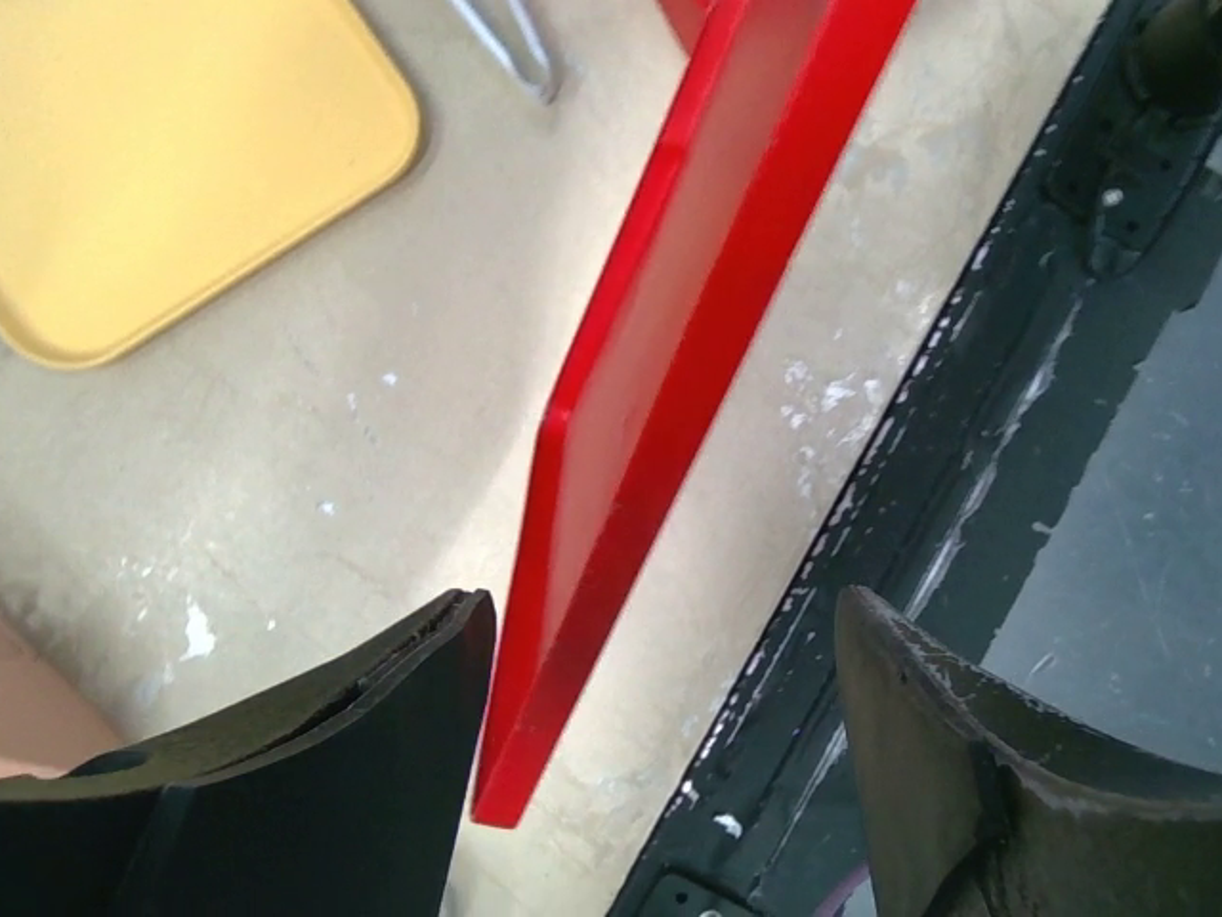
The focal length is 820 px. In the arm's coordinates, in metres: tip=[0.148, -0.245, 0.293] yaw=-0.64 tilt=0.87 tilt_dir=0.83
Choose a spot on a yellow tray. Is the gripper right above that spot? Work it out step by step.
Yellow tray: pixel (134, 142)
Going straight down, the gripper lands at: (628, 531)
Offset right in the picture ≈ -0.239 m
Offset up in the picture ≈ 0.189 m
Picture right, in the arm's axes = (cos(yaw), sin(yaw)) = (cos(-0.64), sin(-0.64)) = (0.802, -0.597)
Picture up, in the arm's axes = (-sin(yaw), cos(yaw)) = (0.597, 0.802)
Move = offset right · picture right + offset up · picture up = -0.239 · (0.802, -0.597) + 0.189 · (0.597, 0.802) = (-0.079, 0.294) m
New position = tip + move = (0.148, -0.245) + (-0.079, 0.294) = (0.069, 0.049) m
Distance to move = √((-0.079)² + 0.294²) = 0.304 m
Lined up (within 0.02 m)? 0.304 ≥ 0.02, so no
